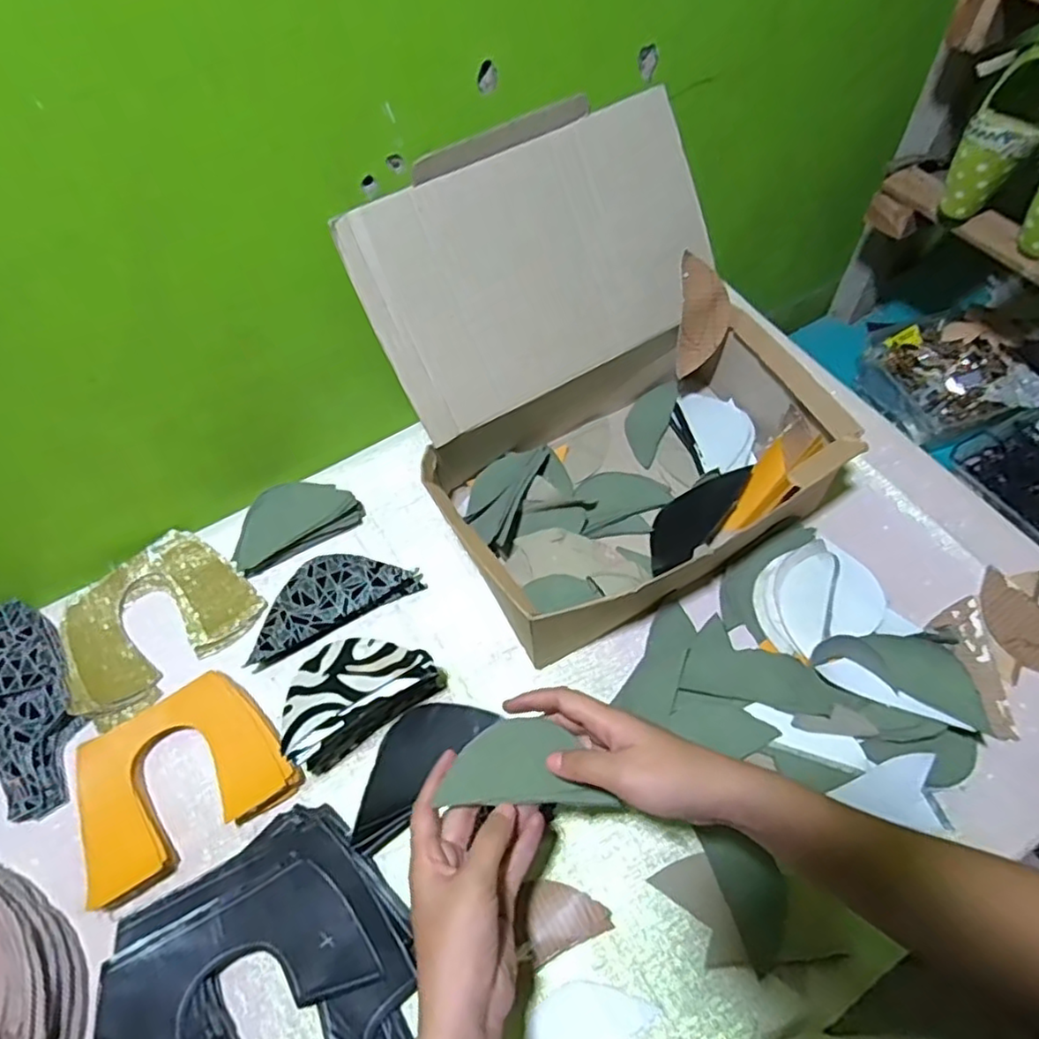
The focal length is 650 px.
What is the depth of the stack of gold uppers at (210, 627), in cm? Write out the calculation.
Edge pixels: (73, 712), (248, 580)
Actual span ~ 20.0 cm
Span in pixels = sqrt((248 - 73)**2 + (712 - 580)**2) = 219 px
Distance = focal length * actual span / span in pixels = 650 * 20.0 / 219 = 59.4 cm
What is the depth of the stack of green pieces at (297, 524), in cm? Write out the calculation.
Edge pixels: (231, 558), (355, 497)
Actual span ~ 13.3 cm
Span in pixels = sqrt((355 - 231)**2 + (558 - 497)**2) = 138 px
Distance = focal length * actual span / span in pixels = 650 * 13.3 / 138 = 62.6 cm
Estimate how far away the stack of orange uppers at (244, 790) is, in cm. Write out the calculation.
Edge pixels: (86, 904), (303, 773)
Actual span ~ 19.9 cm
Span in pixels = sqrt((303 - 86)**2 + (904 - 773)**2) = 253 px
Distance = focal length * actual span / span in pixels = 650 * 19.9 / 253 = 51.1 cm
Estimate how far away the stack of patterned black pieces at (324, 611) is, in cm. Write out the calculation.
Edge pixels: (246, 663), (420, 577)
Actual span ~ 17.7 cm
Span in pixels = sqrt((420 - 246)**2 + (663 - 577)**2) = 194 px
Distance = focal length * actual span / span in pixels = 650 * 17.7 / 194 = 59.3 cm
